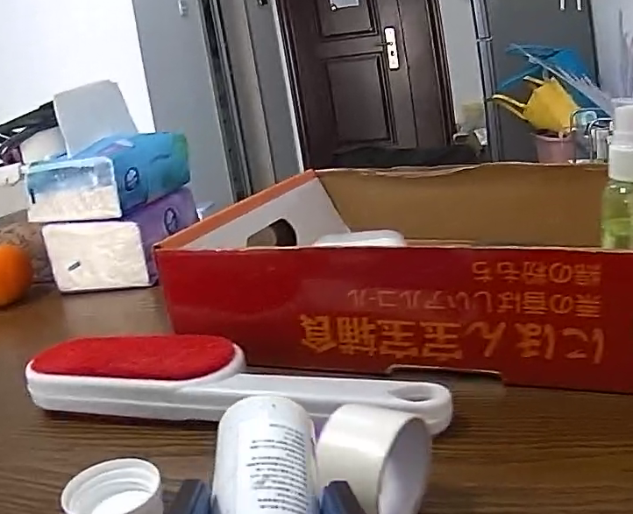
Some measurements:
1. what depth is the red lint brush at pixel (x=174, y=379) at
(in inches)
12.0 in.
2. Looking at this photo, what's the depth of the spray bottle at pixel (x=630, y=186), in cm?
30.2 cm.
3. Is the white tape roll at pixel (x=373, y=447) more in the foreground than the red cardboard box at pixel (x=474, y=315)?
Yes.
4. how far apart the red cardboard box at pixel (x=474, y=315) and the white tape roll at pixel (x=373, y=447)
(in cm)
11.7 cm.
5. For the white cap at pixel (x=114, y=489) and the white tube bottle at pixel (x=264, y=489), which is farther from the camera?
The white cap.
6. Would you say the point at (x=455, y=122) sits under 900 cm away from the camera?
Yes.
